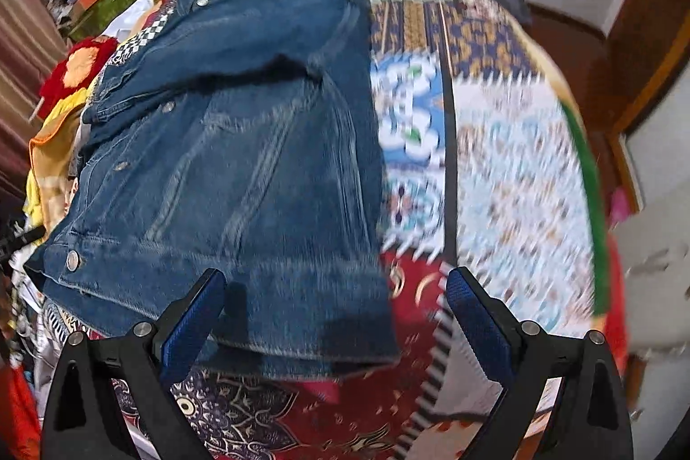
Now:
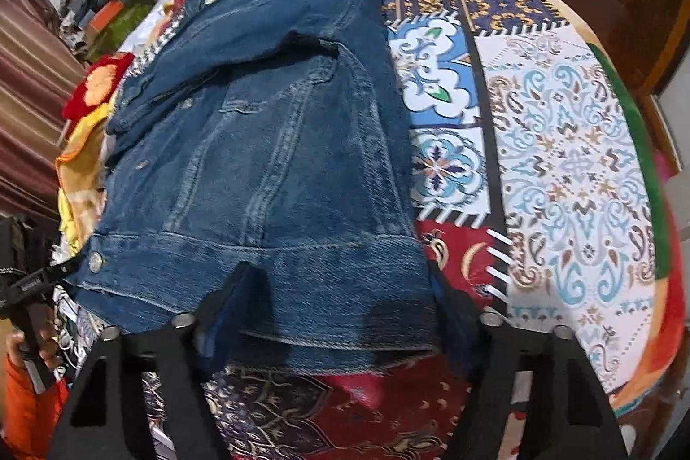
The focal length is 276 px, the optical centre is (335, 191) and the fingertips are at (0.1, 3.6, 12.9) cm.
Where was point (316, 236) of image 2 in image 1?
[291, 257]
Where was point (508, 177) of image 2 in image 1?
[464, 219]
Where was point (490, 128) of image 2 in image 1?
[454, 172]
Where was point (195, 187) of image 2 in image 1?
[176, 200]
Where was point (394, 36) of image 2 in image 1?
[376, 69]
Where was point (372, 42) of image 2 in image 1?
[356, 76]
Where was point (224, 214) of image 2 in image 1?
[203, 229]
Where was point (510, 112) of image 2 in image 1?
[474, 158]
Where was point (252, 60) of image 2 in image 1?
[237, 75]
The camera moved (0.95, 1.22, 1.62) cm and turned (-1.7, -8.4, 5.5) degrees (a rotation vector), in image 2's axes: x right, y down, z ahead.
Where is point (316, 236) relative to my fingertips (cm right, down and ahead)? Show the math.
Match in image 1: (291, 257)
Lens distortion: small
Corrected for the turn = (291, 257) rotated by (1.7, 8.4, -5.5) degrees = (338, 250)
Disparity in x = 338 - 316 = 22 px
Pixels from centre = 338 - 335 = 3 px
Depth = (focal length × move right - pixels from centre × move ahead) / disparity = (276 × 0.95 - 3 × 1.62) / 22 = (262.2 - 4.86) / 22 = 257.34 / 22 = 11.7 cm
Right of the camera = (x - centre x) × depth / focal length = (316 - 335) × 11.7 / 276 = -0.8 cm
Down from the camera = (y - centre y) × depth / focal length = (236 - 191) × 11.7 / 276 = 1.9 cm
Offset = (right, down, depth) - fingertips = (-0.8, 1.9, 11.7) - (0.1, 3.6, 12.9) = (-0.9, -1.7, -1.2) cm
Would closing now pinch that exact spot? no
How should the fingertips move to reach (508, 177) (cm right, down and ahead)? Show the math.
Match in image 1: (464, 219)
Lens distortion: too large to triangulate
Estimated depth ≈ 13.7 cm
Right of the camera ≈ 10.1 cm
Down from the camera ≈ -0.8 cm
Offset = (right, down, depth) - fingertips = (10.1, -0.8, 13.7) - (0.1, 3.6, 12.9) = (10.0, -4.4, 0.8) cm
Would closing now pinch that exact spot? no
